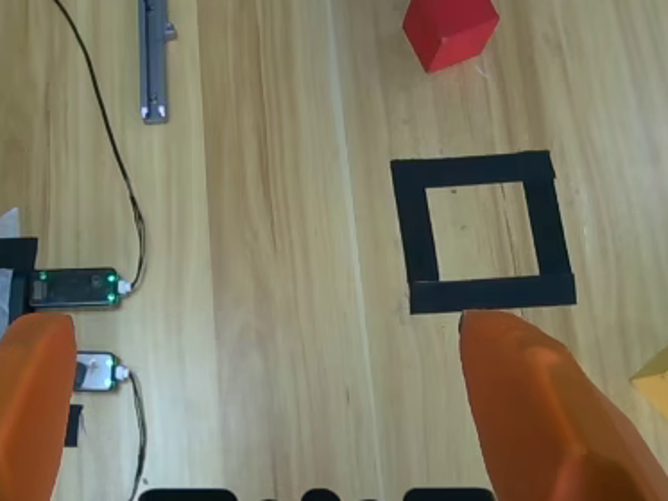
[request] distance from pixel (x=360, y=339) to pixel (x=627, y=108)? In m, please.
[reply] Around 0.237 meters.
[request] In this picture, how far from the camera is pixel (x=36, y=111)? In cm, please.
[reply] About 45.0 centimeters from the camera.
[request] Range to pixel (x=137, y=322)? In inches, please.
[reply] Depth: 16.4 inches.
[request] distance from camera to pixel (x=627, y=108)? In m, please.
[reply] The camera is 0.493 meters from pixel (x=627, y=108).
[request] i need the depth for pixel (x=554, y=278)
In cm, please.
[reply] The camera is 45.2 centimeters from pixel (x=554, y=278).
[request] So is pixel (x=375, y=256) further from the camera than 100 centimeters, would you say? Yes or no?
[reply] No
